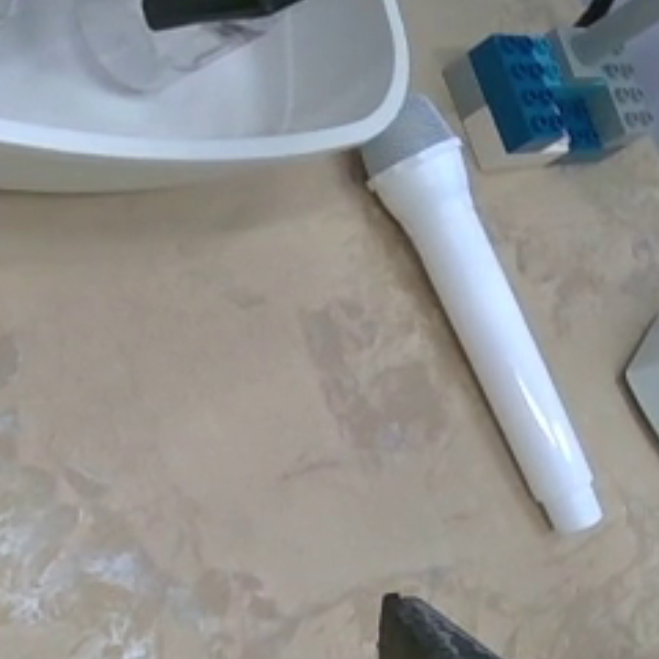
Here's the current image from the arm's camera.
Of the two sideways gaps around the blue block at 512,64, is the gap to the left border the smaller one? No
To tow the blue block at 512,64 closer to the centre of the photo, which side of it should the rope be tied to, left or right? Left
